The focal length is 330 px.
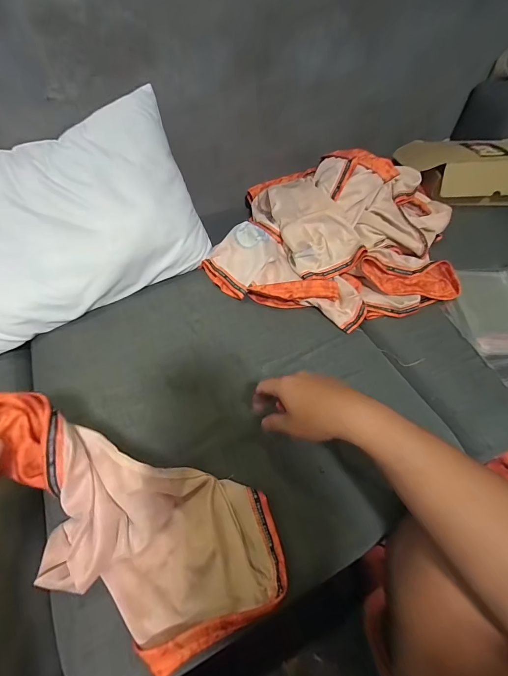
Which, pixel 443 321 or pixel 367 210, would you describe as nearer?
pixel 443 321

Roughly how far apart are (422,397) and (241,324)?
311mm

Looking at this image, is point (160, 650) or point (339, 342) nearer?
point (160, 650)

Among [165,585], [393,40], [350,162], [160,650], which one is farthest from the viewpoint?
[393,40]

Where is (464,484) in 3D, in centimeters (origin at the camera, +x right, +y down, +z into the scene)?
(17.4, 12.2, 27.0)

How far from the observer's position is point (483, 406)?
0.480 m

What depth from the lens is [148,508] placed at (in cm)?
35.0

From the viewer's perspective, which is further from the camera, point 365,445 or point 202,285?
point 202,285

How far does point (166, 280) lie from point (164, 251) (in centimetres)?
6.1

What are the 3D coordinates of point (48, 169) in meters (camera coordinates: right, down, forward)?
(-0.319, -0.262, 0.508)

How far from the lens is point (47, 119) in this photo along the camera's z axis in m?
0.544

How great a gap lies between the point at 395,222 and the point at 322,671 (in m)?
0.842

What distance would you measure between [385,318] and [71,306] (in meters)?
0.548

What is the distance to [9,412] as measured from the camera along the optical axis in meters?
0.306

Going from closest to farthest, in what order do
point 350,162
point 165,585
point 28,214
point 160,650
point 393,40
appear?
1. point 160,650
2. point 165,585
3. point 28,214
4. point 350,162
5. point 393,40

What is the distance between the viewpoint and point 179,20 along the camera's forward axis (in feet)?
1.783

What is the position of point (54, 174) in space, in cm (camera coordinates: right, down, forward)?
(-31.1, -25.5, 50.8)

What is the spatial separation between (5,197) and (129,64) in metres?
0.309

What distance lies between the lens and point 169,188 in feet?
1.913

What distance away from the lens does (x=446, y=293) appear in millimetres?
607

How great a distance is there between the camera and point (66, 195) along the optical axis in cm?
50.9

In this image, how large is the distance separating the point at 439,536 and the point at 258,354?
0.323 meters

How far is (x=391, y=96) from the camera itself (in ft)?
3.406
